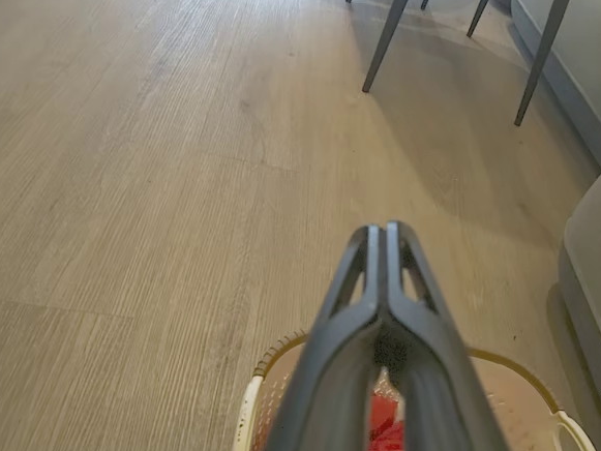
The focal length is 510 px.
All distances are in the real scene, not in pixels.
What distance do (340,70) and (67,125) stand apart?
1.850ft

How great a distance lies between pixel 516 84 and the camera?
1288 mm

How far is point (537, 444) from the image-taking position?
46.7 cm

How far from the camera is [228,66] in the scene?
103.8cm

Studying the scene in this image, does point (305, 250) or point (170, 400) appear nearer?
point (170, 400)

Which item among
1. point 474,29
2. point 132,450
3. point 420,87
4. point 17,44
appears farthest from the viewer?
point 474,29

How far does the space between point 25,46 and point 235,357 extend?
0.711 m

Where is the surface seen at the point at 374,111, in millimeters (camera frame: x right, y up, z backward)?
(154, 242, -1043)

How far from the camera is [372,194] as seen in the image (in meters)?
0.855

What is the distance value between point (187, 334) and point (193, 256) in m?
0.117

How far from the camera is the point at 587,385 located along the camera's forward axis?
2.170 ft

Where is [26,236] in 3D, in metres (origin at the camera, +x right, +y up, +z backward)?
(-0.328, -0.010, -0.681)

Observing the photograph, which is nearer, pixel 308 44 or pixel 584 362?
pixel 584 362

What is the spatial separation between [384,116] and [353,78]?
147 mm

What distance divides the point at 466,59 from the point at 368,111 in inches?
19.21

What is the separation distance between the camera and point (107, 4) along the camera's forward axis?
3.652 ft

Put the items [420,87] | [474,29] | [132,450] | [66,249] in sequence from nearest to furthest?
1. [132,450]
2. [66,249]
3. [420,87]
4. [474,29]

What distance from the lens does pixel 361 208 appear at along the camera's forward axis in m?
0.821

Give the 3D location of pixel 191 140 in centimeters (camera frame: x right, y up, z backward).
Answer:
(-17.5, 14.2, -86.2)

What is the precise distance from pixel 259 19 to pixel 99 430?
980mm

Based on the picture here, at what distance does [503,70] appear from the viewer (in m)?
1.327

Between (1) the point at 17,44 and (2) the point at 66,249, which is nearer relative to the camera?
(2) the point at 66,249

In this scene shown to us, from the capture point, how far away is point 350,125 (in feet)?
3.227
